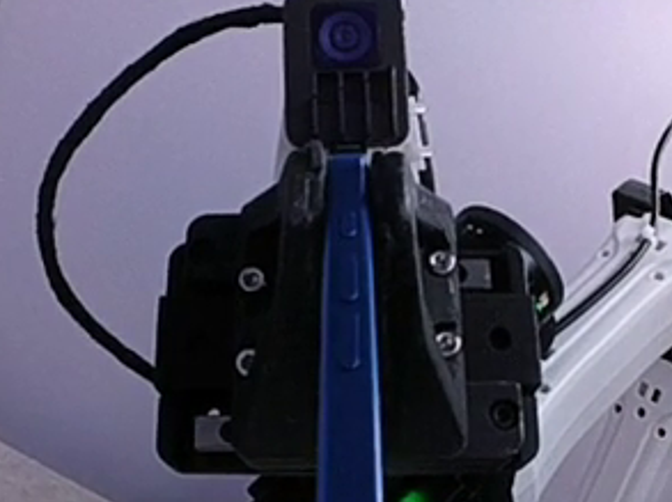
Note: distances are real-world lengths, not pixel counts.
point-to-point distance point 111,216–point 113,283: 0.068 m.
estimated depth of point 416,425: 0.178 m.
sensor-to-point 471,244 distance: 0.220 m.
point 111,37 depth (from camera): 0.813 m.
